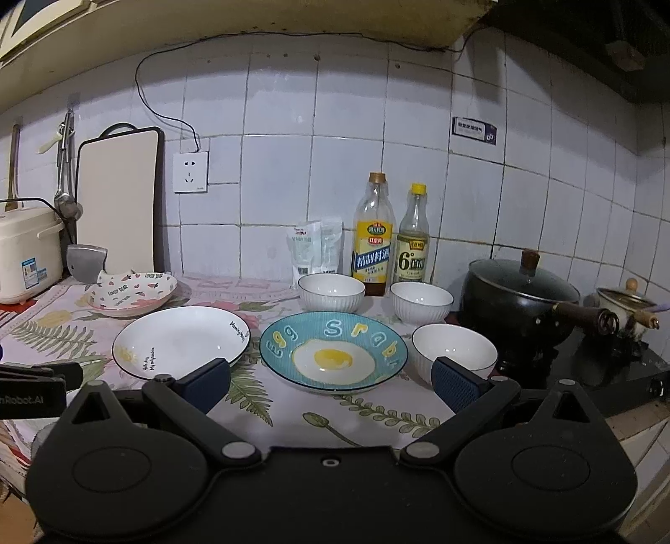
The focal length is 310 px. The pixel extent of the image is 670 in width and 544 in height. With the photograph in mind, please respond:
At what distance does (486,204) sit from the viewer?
66.4 cm

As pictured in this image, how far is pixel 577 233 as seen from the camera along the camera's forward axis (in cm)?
68.5

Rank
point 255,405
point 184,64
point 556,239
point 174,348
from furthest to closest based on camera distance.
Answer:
point 556,239, point 184,64, point 174,348, point 255,405

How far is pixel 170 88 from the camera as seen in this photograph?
1.787 ft

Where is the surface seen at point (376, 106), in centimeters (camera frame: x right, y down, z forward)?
(10.0, -39.6, 58.5)

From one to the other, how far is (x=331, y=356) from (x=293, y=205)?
1.224 ft

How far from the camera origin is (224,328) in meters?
0.462

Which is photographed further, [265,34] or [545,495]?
[265,34]

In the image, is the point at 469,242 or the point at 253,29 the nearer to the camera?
the point at 253,29

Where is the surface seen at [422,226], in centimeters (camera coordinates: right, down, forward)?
(19.7, -13.6, 63.7)

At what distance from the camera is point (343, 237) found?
688mm

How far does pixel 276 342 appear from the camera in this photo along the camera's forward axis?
1.430ft

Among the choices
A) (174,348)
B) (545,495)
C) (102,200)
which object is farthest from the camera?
(102,200)

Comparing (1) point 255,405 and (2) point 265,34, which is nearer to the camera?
(1) point 255,405

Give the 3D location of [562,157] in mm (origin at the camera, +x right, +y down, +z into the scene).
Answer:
(624, -355, 610)

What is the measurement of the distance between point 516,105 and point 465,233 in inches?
14.52

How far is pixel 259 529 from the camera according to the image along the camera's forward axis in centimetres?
3.7

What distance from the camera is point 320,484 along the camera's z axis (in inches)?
1.93

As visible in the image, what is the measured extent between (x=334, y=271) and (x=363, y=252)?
77 mm

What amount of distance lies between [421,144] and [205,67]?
1.729 ft

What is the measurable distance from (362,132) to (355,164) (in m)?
0.074

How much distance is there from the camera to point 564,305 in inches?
14.61

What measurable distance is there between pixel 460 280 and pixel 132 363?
71.6 centimetres
